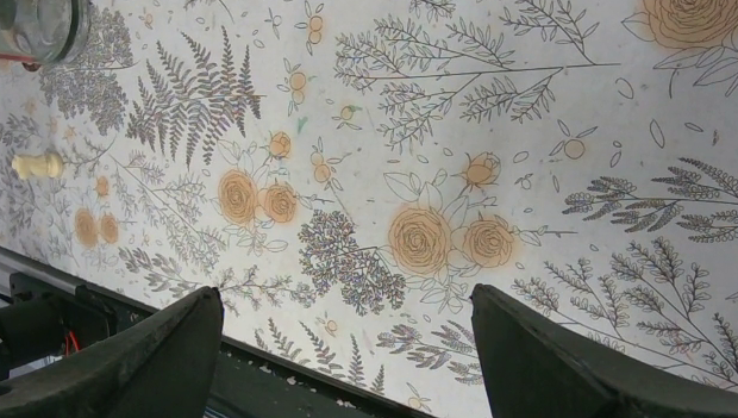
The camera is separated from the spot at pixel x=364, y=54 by 30 cm.
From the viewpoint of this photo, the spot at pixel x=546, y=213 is 26 cm away.
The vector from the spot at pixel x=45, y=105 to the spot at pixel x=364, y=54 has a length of 37 cm.
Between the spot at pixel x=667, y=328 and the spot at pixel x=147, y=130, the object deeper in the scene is the spot at pixel x=147, y=130.
